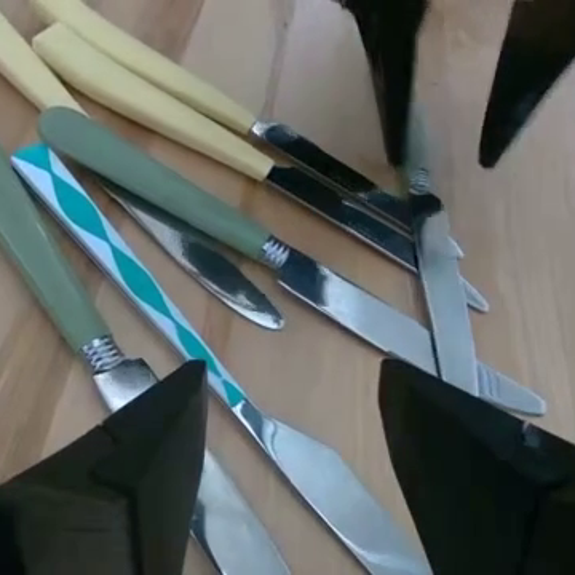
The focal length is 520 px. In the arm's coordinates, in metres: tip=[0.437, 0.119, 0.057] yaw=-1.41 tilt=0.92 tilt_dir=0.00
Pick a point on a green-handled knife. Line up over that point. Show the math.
Green-handled knife: at (227, 529)
Spot straight below the gripper: (239, 450)
Gap right in the image ≈ -0.004 m
Gap up in the image ≈ -0.023 m
Image right, in the arm's axes = (cos(yaw), sin(yaw)) = (cos(-1.41), sin(-1.41)) = (0.160, -0.987)
Image up, in the arm's axes = (-sin(yaw), cos(yaw)) = (0.987, 0.160)
Move = gap right × image right + gap up × image up = -0.004 × (0.160, -0.987) + (-0.023) × (0.987, 0.160) = (-0.023, 0.000) m
Target = tip + move = (0.437, 0.119) + (-0.023, 0.000) = (0.414, 0.119) m
Distance to move = √((-0.023)² + 0.000²) = 0.023 m
Already lined up (within 0.02 m)? 0.023 ≥ 0.02, so no
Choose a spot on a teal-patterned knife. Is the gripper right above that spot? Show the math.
Teal-patterned knife: at (315, 470)
Spot straight below the gripper: (239, 450)
Gap right in the image ≈ 0.024 m
Gap up in the image ≈ -0.005 m
Image right, in the arm's axes = (cos(yaw), sin(yaw)) = (cos(-1.41), sin(-1.41)) = (0.160, -0.987)
Image up, in the arm's axes = (-sin(yaw), cos(yaw)) = (0.987, 0.160)
Move = gap right × image right + gap up × image up = 0.024 × (0.160, -0.987) + (-0.005) × (0.987, 0.160) = (-0.001, -0.024) m
Target = tip + move = (0.437, 0.119) + (-0.001, -0.024) = (0.436, 0.095) m
Distance to move = √((-0.001)² + (-0.024)²) = 0.024 m
Lined up (within 0.02 m)? 0.024 ≥ 0.02, so no
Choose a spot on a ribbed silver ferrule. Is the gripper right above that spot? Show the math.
Ribbed silver ferrule: at (103, 353)
Spot straight below the gripper: (239, 450)
Gap right in the image ≈ -0.045 m
Gap up in the image ≈ 0.024 m
Image right, in the arm's axes = (cos(yaw), sin(yaw)) = (cos(-1.41), sin(-1.41)) = (0.160, -0.987)
Image up, in the arm's axes = (-sin(yaw), cos(yaw)) = (0.987, 0.160)
Move = gap right × image right + gap up × image up = -0.045 × (0.160, -0.987) + 0.024 × (0.987, 0.160) = (0.016, 0.048) m
Target = tip + move = (0.437, 0.119) + (0.016, 0.048) = (0.453, 0.167) m
Distance to move = √(0.016² + 0.048²) = 0.051 m
Lined up (within 0.02 m)? 0.051 ≥ 0.02, so no
